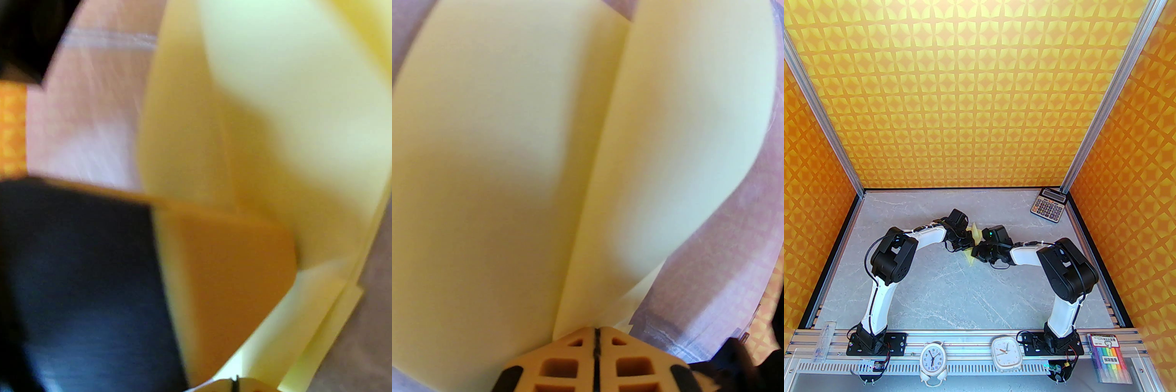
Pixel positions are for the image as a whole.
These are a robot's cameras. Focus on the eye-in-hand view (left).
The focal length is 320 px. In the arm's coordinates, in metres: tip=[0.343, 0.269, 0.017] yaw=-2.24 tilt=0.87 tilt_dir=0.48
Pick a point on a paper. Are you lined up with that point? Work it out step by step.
Paper: at (301, 125)
Where the gripper would land if lowered vertically: (260, 365)
Error right in the image ≈ 0.014 m
Error up in the image ≈ 0.073 m
Image right, in the arm's axes = (cos(yaw), sin(yaw)) = (cos(-2.24), sin(-2.24)) = (-0.620, -0.784)
Image up, in the arm's axes = (-sin(yaw), cos(yaw)) = (0.784, -0.620)
Move = error right × image right + error up × image up = 0.014 × (-0.620, -0.784) + 0.073 × (0.784, -0.620) = (0.049, -0.056) m
New position = tip + move = (0.343, 0.269) + (0.049, -0.056) = (0.392, 0.213) m
Distance to move = √(0.049² + (-0.056)²) = 0.074 m
Lined up (within 0.02 m)? 0.074 ≥ 0.02, so no
